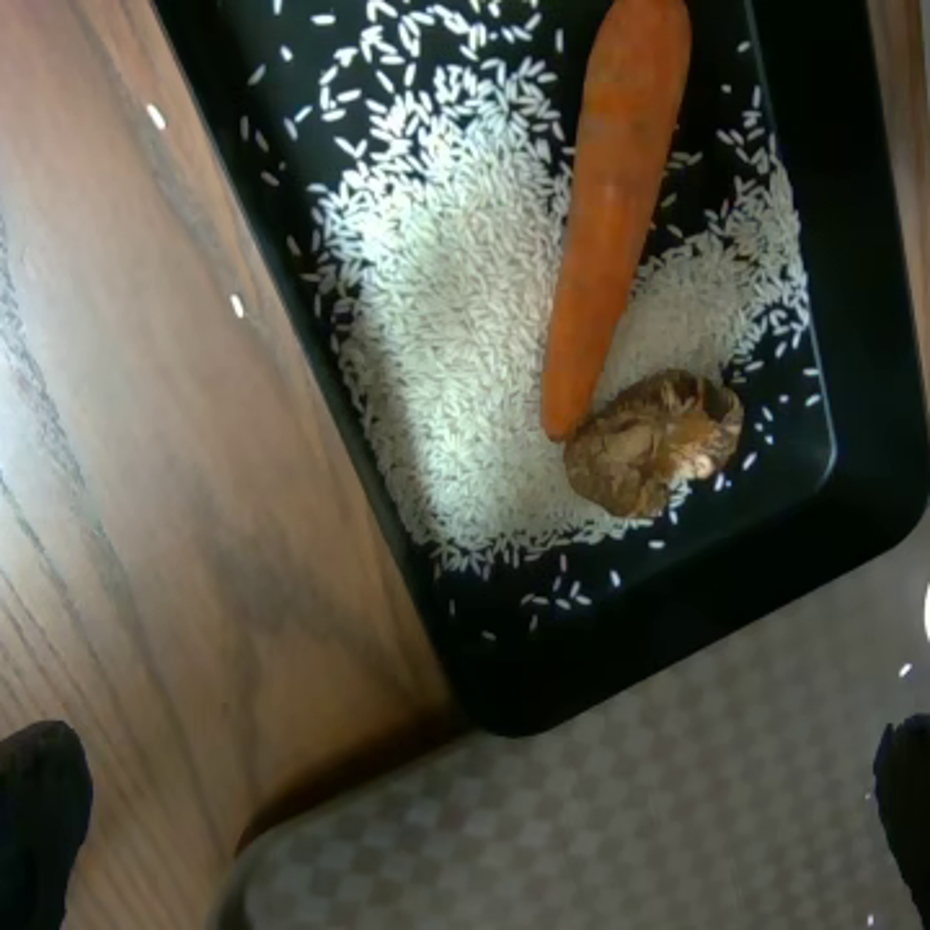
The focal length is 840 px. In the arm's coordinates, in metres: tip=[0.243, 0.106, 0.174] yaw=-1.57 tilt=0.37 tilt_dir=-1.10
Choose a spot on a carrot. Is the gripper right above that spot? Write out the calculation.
Carrot: pixel (608, 210)
Going straight down, the gripper lands at: (291, 412)
Error right in the picture ≈ 0.091 m
Error up in the picture ≈ 0.062 m
Picture right, in the arm's axes = (cos(yaw), sin(yaw)) = (cos(-1.57), sin(-1.57)) = (0.001, -1.000)
Picture up, in the arm's axes = (-sin(yaw), cos(yaw)) = (1.000, 0.001)
Move = error right × picture right + error up × picture up = 0.091 × (0.001, -1.000) + 0.062 × (1.000, 0.001) = (0.062, -0.091) m
New position = tip + move = (0.243, 0.106) + (0.062, -0.091) = (0.305, 0.015) m
Length of the move = √(0.062² + (-0.091)²) = 0.110 m
Lined up (within 0.02 m)? 0.110 ≥ 0.02, so no
